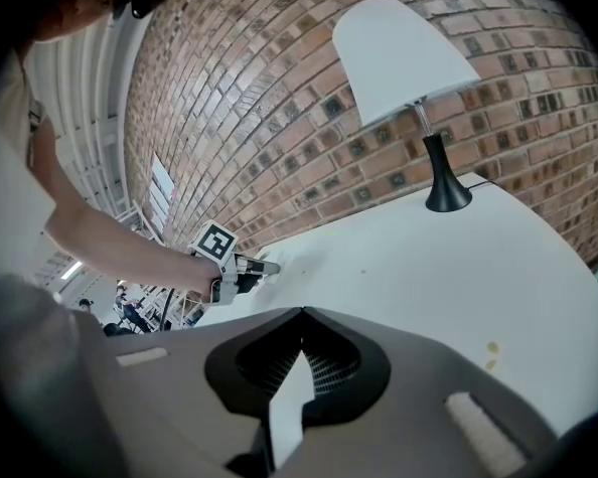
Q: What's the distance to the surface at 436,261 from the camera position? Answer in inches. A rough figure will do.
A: About 6 in
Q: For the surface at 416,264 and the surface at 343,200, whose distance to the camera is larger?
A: The surface at 343,200
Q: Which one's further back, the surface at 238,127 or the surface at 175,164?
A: The surface at 175,164
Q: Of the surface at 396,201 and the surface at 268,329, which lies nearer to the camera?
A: The surface at 268,329
